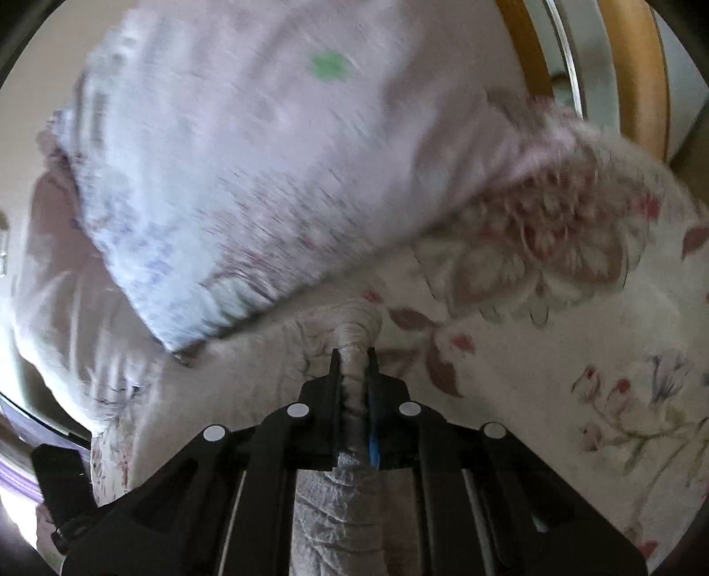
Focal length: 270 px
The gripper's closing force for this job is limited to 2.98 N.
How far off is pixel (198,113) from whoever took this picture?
130 mm
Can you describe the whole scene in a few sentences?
A black two-fingered gripper reaches over a surface covered in pale fabric with a floral pattern. Between its fingers is a bunched fold of light, textured cloth. Pale pillows with soft floral prints lie behind it, and brown and metallic bars show in the upper right corner.
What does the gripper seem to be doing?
It seems to be picking up or moving a piece of light, textured fabric.
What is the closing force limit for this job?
2.98 N
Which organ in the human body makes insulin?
The pancreas
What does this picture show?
It shows a black gripper pinching pale, textured cloth on a floral-patterned cover, with light-coloured pillows nearby.
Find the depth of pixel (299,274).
191 mm
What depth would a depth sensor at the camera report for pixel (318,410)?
82 mm
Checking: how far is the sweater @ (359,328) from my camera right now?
152 mm
